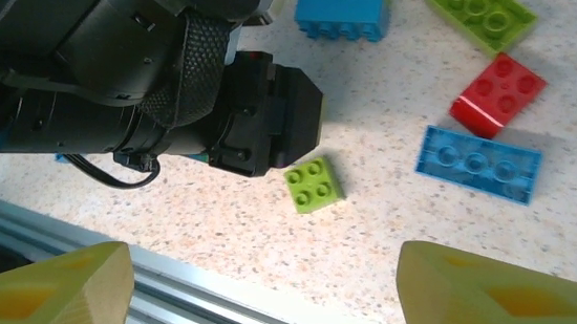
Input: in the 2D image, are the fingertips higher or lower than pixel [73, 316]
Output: higher
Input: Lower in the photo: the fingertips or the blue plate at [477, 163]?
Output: the fingertips
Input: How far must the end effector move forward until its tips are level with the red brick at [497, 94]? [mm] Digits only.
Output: 158
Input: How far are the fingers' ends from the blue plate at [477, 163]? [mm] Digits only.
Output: 200
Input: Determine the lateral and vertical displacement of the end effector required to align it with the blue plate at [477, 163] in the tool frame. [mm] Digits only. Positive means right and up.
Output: [130, -65]
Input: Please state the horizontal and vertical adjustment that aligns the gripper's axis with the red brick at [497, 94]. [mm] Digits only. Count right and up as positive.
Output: [143, -29]
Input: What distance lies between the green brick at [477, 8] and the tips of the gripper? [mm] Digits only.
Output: 246
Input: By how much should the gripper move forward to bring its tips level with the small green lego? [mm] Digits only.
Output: 168
